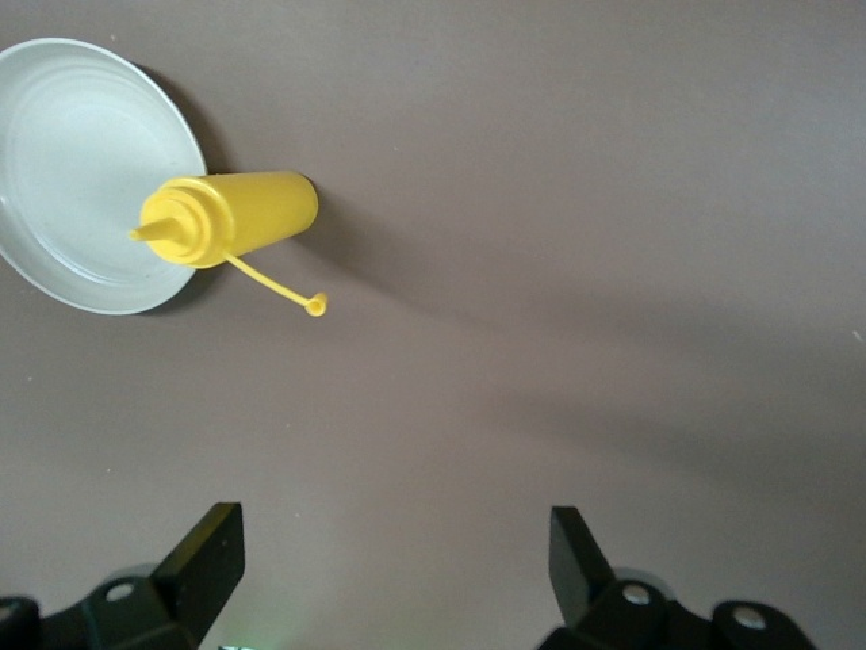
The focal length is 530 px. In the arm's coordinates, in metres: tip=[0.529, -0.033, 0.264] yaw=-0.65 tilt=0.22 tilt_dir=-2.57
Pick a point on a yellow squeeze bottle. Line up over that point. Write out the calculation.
Yellow squeeze bottle: at (203, 222)
Spot straight below the gripper: (443, 298)
Gap right in the image ≈ -0.111 m
Gap up in the image ≈ 0.078 m
Image right, in the arm's axes = (cos(yaw), sin(yaw)) = (cos(-0.65), sin(-0.65)) = (0.796, -0.605)
Image up, in the arm's axes = (-sin(yaw), cos(yaw)) = (0.605, 0.796)
Move = gap right · image right + gap up · image up = -0.111 · (0.796, -0.605) + 0.078 · (0.605, 0.796) = (-0.041, 0.129) m
Target = tip + move = (0.529, -0.033) + (-0.041, 0.129) = (0.488, 0.096) m
Length of the move = √((-0.041)² + 0.129²) = 0.135 m
Already lined up (within 0.02 m)? 0.135 ≥ 0.02, so no
